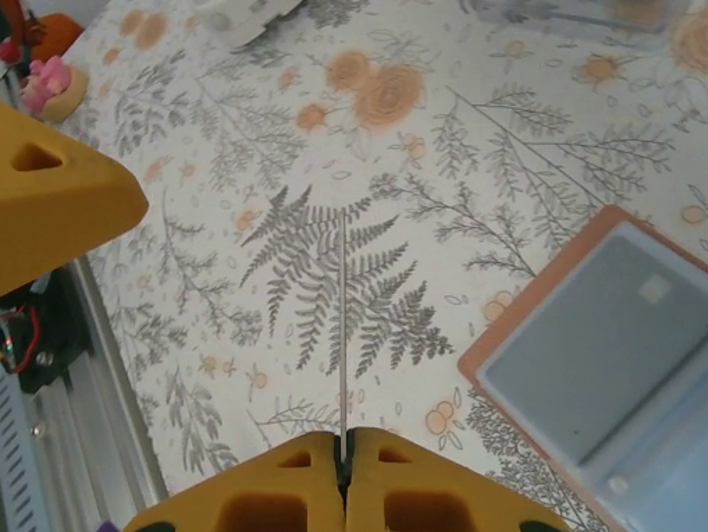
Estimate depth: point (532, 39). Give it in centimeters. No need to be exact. 30 centimeters
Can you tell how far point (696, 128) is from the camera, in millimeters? 248 millimeters
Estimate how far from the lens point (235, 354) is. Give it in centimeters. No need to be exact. 33 centimeters
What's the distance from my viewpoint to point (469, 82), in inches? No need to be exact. 12 inches
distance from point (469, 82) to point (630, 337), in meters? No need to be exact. 0.17 meters
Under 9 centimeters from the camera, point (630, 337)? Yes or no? no
